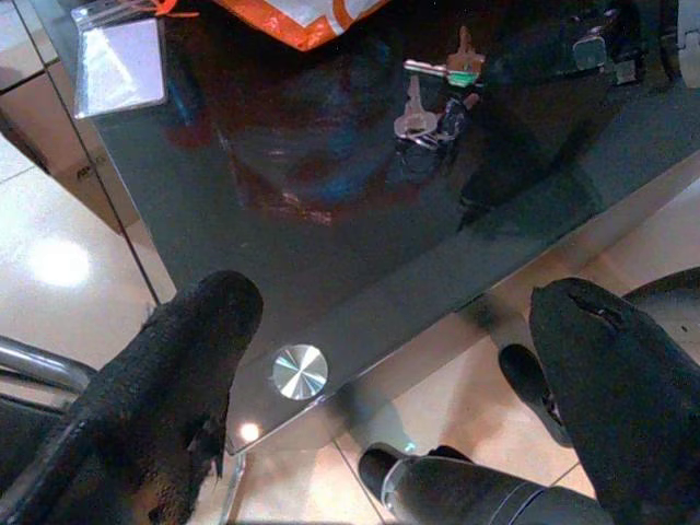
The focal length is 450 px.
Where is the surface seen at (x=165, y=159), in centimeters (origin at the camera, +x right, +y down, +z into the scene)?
(-12.8, -7.5, 29.7)

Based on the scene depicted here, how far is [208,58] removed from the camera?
326 mm

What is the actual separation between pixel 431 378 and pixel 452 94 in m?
0.574

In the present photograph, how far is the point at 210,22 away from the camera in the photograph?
33.6 cm

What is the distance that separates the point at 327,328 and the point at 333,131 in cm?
13.5

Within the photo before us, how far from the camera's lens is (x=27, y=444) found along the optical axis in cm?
36.9

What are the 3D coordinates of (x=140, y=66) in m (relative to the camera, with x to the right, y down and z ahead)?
(-0.156, -0.148, 0.316)

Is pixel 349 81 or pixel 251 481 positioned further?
pixel 251 481

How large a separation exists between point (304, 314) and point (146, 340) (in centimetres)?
19.1

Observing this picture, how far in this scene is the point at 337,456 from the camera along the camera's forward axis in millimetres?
740

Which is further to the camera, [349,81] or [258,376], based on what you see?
[349,81]

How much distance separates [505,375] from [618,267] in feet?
1.027

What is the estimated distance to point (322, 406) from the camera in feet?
0.855

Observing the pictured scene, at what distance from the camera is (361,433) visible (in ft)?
2.462

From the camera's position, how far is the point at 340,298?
262mm

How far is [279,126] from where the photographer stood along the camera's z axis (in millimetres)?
304

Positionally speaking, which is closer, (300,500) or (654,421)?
(654,421)

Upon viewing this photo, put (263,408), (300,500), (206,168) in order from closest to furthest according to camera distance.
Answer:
(263,408), (206,168), (300,500)

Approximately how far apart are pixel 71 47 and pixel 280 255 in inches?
9.52

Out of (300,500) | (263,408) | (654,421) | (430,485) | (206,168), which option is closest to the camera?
(654,421)

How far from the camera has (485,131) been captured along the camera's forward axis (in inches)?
11.62

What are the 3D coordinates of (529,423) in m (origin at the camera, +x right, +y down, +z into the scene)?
(0.291, 0.257, 0.749)

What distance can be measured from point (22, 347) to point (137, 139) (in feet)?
0.779
